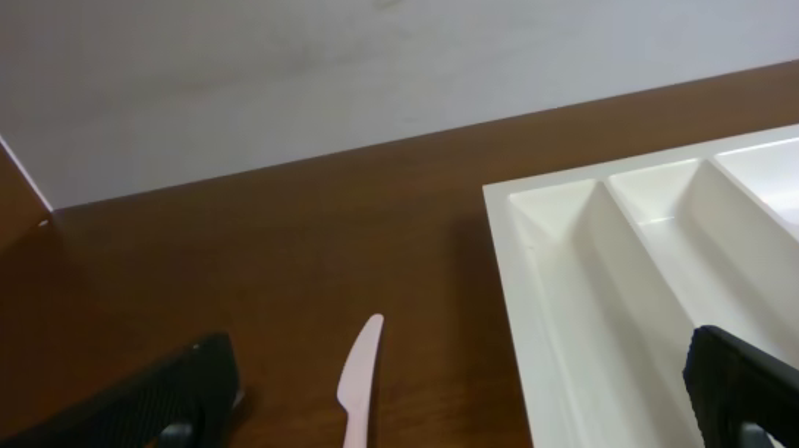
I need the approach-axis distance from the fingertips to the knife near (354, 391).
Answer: 5.5 inches.
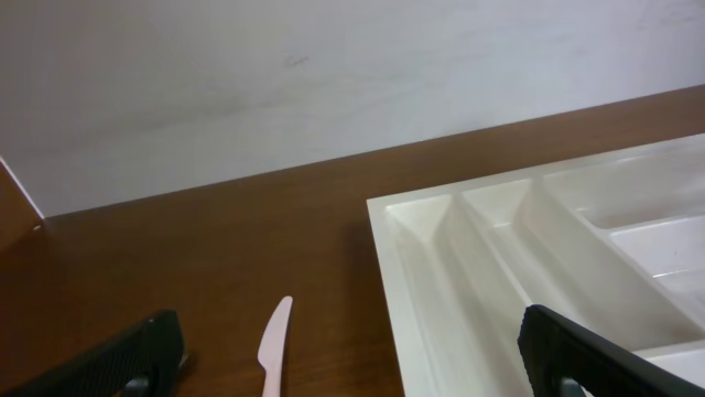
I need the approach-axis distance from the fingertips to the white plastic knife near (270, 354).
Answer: 5.5 inches.
